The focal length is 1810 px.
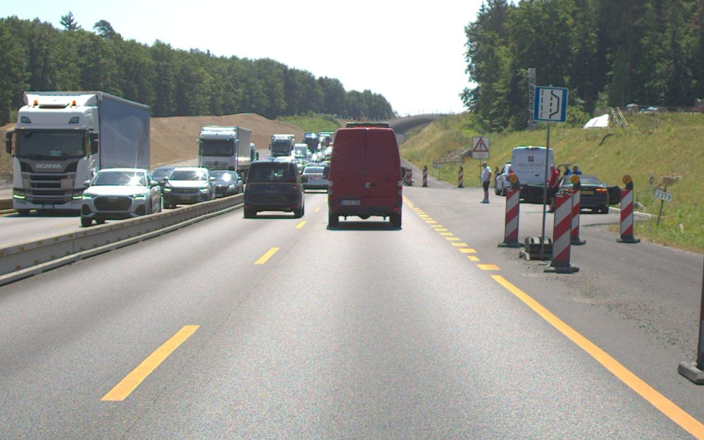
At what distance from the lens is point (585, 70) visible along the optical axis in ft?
102

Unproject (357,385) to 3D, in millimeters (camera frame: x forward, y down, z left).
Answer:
(13114, 1189, -39)

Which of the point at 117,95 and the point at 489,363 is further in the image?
the point at 117,95

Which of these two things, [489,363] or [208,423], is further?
[489,363]

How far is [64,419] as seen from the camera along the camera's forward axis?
11.2 meters

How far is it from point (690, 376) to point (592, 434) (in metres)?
3.30

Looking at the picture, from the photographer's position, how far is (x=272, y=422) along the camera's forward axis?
36.7 ft

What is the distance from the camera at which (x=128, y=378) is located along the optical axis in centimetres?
1357

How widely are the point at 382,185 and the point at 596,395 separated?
33.7 metres

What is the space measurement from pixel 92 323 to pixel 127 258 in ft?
41.2

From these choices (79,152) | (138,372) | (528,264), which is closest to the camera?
(138,372)

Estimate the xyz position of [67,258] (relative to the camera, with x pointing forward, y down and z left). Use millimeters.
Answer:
(27911, 596, 4383)

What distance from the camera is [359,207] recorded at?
4645cm

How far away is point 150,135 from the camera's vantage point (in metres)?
69.1

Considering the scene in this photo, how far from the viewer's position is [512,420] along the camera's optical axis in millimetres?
11313

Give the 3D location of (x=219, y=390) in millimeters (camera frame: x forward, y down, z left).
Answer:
(12807, 1199, 939)

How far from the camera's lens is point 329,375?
44.9 feet

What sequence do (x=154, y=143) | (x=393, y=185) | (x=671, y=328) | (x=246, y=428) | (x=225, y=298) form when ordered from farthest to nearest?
(x=154, y=143) → (x=393, y=185) → (x=225, y=298) → (x=671, y=328) → (x=246, y=428)

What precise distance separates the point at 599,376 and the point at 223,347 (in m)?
3.65

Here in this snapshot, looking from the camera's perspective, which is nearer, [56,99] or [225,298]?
[225,298]

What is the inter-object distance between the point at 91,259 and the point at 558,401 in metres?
18.6

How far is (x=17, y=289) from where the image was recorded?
23.1 meters

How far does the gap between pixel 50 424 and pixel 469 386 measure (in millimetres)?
3292
